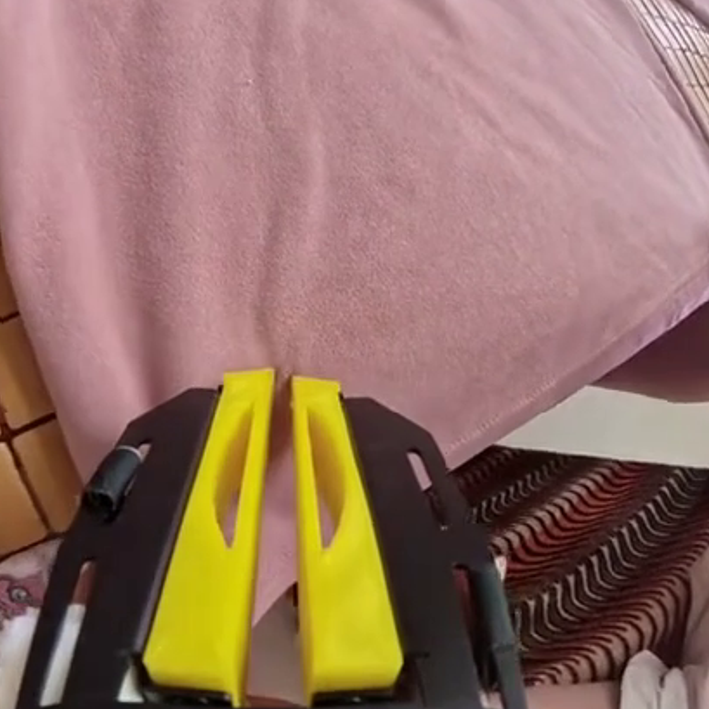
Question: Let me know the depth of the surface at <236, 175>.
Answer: Approximately 16.6 cm

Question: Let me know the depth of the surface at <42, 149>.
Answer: Approximately 13.6 cm

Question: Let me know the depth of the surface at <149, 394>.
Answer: Approximately 14.8 cm

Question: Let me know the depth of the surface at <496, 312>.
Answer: Approximately 20.9 cm

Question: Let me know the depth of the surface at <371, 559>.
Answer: Approximately 7.6 cm

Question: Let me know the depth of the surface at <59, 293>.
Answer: Approximately 13.4 cm

